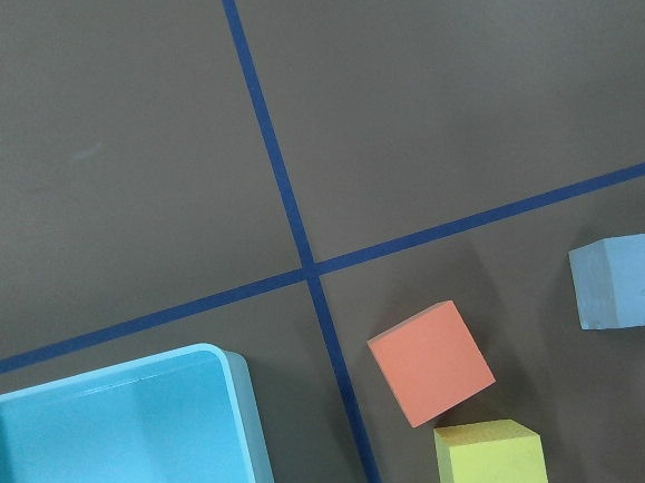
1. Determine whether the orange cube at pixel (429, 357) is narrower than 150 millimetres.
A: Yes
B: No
A
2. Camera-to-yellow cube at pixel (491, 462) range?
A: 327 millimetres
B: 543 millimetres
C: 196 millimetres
A
